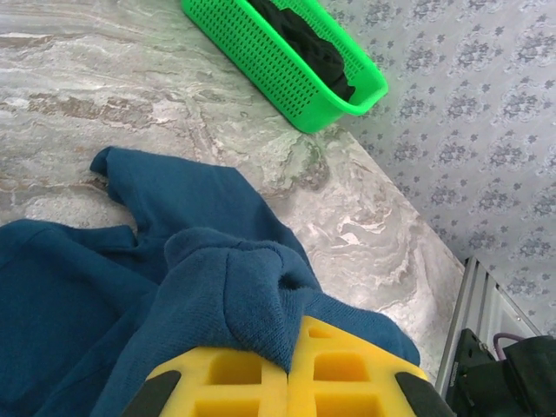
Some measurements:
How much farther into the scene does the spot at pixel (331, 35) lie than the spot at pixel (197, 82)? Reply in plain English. Compared with the spot at pixel (197, 82), the spot at pixel (331, 35) is farther from the lens by 184 mm.
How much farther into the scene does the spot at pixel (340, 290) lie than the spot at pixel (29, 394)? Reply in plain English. Compared with the spot at pixel (29, 394), the spot at pixel (340, 290) is farther from the lens by 210 mm.
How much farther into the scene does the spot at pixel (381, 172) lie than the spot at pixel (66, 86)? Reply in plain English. Compared with the spot at pixel (66, 86), the spot at pixel (381, 172) is farther from the lens by 304 mm.
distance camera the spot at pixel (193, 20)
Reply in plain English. The camera sees the spot at pixel (193, 20) at a depth of 542 mm.
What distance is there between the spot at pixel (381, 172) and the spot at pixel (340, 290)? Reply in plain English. The spot at pixel (340, 290) lies at a distance from the spot at pixel (381, 172) of about 311 mm.
